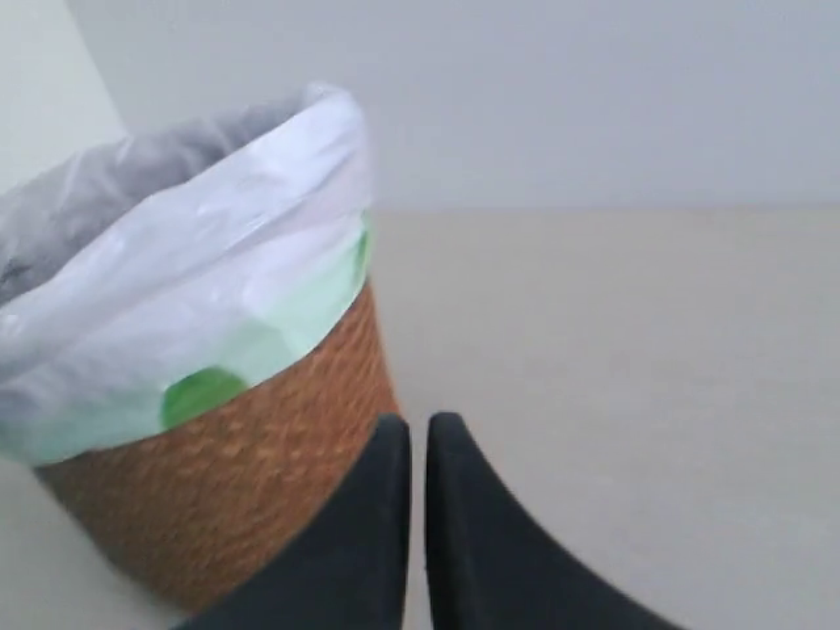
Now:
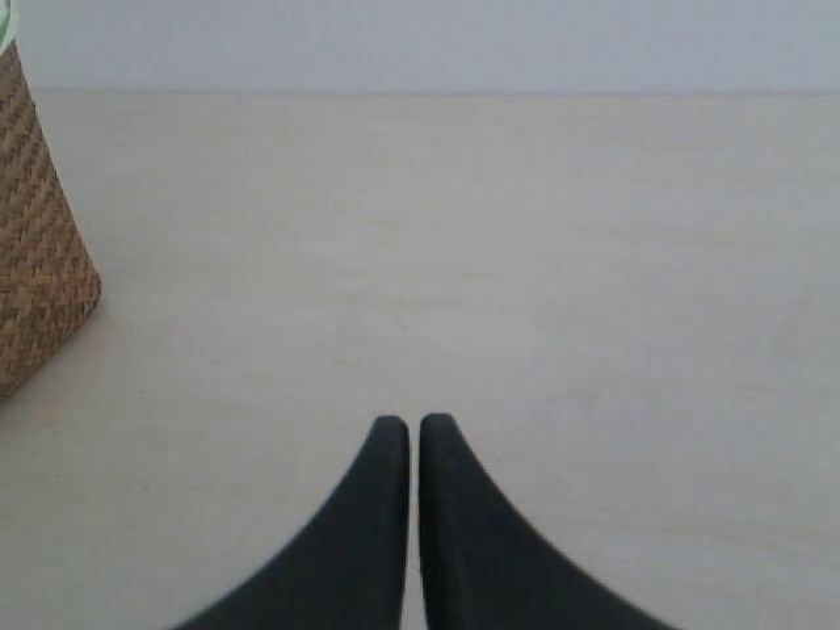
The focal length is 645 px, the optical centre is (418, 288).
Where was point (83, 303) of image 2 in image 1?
hidden
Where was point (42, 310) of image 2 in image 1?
hidden
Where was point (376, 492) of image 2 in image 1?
on the gripper
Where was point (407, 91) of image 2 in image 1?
[682, 212]
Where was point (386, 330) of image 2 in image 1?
[692, 507]
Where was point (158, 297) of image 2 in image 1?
hidden
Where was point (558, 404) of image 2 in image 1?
out of view
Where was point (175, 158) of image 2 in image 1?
[457, 292]
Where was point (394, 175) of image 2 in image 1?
[678, 313]
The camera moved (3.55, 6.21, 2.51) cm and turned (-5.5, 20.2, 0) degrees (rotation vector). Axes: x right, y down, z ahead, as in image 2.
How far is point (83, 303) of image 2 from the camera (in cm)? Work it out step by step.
In image 1: hidden, so can't triangulate
Depth ≈ 40.7 cm
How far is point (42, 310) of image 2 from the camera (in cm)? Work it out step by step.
In image 1: hidden, so can't triangulate
Depth ≈ 36.5 cm
